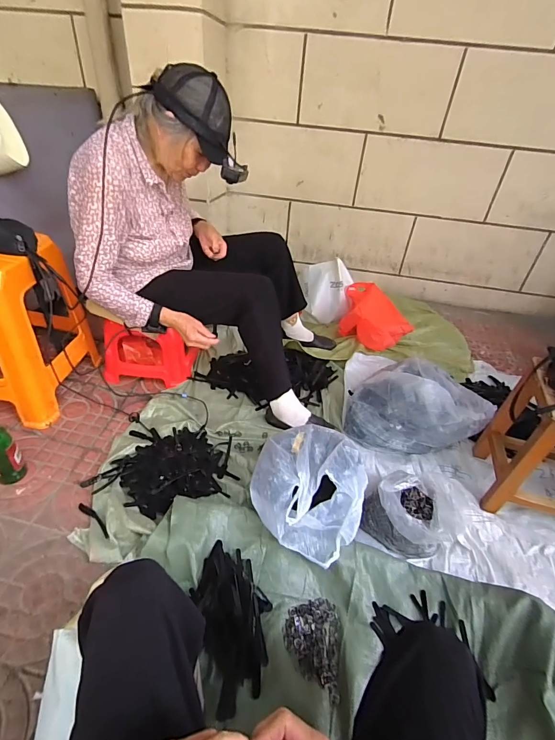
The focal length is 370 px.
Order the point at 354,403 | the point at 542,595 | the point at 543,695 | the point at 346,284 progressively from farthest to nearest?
the point at 346,284
the point at 354,403
the point at 542,595
the point at 543,695

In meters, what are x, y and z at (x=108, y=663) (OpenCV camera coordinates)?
(-0.190, 0.331, 0.413)

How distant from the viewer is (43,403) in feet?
3.518

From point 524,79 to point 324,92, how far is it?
703 mm

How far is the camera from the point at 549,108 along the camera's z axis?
1334 mm

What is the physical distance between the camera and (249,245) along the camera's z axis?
125.9 centimetres

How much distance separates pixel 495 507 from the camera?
1000 mm

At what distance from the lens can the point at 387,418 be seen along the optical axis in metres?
1.096

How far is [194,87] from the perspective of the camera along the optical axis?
2.605 ft

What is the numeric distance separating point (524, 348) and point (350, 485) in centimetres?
119.9

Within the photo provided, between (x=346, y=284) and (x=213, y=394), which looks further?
(x=346, y=284)

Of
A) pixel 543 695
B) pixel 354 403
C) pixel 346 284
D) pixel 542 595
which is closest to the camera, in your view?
pixel 543 695

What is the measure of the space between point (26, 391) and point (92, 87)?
4.235 ft

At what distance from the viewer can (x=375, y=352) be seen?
4.880 feet

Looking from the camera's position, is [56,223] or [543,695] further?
[56,223]

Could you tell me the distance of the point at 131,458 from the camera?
1013 millimetres

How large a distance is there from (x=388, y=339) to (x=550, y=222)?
0.829 meters

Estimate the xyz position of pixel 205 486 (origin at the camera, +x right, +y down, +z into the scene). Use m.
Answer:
(-0.194, 0.314, 0.988)

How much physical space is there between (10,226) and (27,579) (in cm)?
83.3

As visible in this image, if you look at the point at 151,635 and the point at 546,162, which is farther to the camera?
the point at 546,162

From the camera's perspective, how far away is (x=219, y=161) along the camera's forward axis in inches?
34.77

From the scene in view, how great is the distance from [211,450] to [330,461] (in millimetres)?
371

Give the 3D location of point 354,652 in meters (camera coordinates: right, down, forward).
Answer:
(0.158, 0.577, 0.750)
